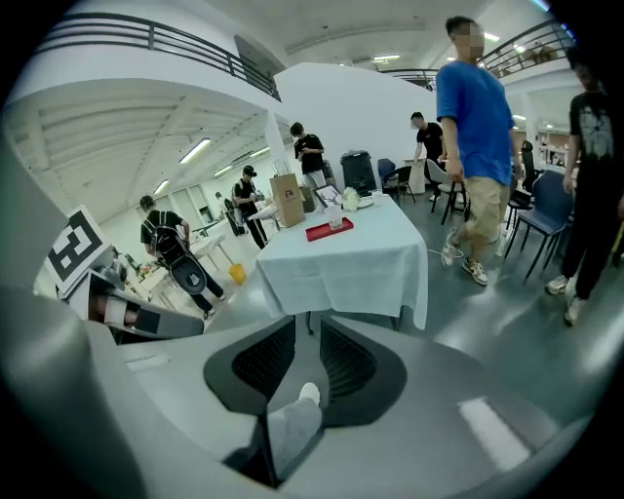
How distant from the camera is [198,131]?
83.00 inches

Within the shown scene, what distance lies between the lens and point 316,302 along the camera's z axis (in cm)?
59.6

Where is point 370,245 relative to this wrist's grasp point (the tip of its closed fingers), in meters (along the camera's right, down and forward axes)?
(0.191, -0.058, 0.329)

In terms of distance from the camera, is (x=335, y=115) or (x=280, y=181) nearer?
(x=280, y=181)

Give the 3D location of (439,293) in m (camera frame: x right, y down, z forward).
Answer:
(0.882, 0.326, 0.803)

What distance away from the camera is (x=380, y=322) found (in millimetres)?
789

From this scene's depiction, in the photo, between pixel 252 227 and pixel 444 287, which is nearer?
pixel 444 287

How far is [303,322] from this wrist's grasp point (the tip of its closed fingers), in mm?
983

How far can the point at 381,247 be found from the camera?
1.353 ft

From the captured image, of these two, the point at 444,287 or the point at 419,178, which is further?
the point at 419,178

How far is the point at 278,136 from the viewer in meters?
2.520

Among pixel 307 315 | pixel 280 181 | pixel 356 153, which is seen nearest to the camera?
pixel 280 181

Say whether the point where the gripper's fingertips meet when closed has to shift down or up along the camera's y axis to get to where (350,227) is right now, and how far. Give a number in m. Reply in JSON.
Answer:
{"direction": "up", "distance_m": 0.130}

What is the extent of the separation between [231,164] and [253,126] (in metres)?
2.430

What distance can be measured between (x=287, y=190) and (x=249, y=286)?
1.362 m

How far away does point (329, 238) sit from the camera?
0.562 meters

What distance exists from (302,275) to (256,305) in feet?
3.429

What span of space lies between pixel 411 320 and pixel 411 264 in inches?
23.35

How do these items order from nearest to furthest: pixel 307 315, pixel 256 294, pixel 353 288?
pixel 353 288
pixel 307 315
pixel 256 294

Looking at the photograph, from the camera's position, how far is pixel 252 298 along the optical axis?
144.5 cm

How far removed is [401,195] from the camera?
2787mm

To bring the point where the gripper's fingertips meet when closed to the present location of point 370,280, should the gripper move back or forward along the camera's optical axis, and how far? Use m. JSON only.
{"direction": "forward", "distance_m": 0.362}

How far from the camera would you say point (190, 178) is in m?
4.334

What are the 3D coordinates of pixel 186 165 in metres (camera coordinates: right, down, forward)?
(-3.913, -2.564, 3.436)

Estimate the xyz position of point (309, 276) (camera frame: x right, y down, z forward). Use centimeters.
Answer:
(-0.7, 10.9, 53.7)

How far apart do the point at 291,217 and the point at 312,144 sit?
6.826 feet

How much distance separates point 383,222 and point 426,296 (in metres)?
0.314
